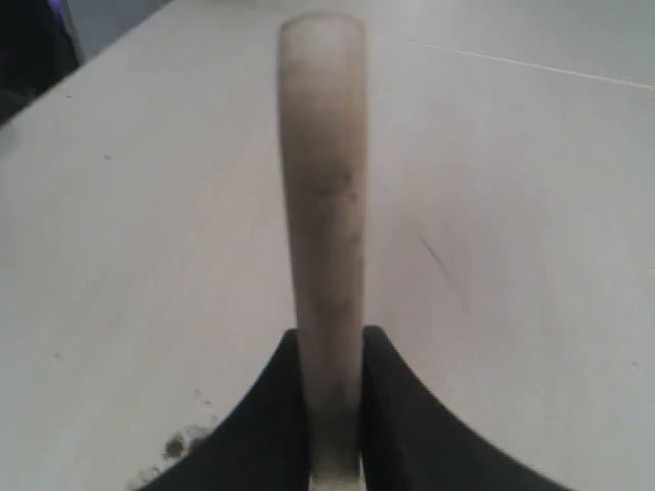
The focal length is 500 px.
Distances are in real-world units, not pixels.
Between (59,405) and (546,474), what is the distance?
0.237m

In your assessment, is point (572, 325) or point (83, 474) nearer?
point (83, 474)

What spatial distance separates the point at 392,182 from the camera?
40.7cm

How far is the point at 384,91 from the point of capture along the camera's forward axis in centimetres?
52.2

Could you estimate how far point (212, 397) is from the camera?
0.258 metres

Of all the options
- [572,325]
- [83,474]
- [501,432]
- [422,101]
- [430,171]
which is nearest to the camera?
[83,474]

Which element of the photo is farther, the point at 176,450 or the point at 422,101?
the point at 422,101

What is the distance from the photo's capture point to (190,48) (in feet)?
1.803

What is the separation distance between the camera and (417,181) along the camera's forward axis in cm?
41.1

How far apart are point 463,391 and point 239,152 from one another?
0.829ft

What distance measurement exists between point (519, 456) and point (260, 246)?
19.3cm

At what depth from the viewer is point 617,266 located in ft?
1.174

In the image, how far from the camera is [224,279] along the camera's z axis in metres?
0.315

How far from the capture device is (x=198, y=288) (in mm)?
308

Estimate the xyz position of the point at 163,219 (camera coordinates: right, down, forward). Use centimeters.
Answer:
(-11.3, -0.5, 35.0)

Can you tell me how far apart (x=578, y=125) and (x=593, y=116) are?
0.032 metres

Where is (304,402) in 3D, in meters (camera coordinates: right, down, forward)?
(-0.004, 0.033, 0.093)

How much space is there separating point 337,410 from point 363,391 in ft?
0.038

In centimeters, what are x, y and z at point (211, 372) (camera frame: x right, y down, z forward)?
(-6.1, 7.8, 26.8)

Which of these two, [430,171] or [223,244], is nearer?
[223,244]

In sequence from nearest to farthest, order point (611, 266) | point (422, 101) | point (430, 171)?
point (611, 266) → point (430, 171) → point (422, 101)

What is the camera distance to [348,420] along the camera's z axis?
3.56 inches

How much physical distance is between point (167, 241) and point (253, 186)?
0.082 metres
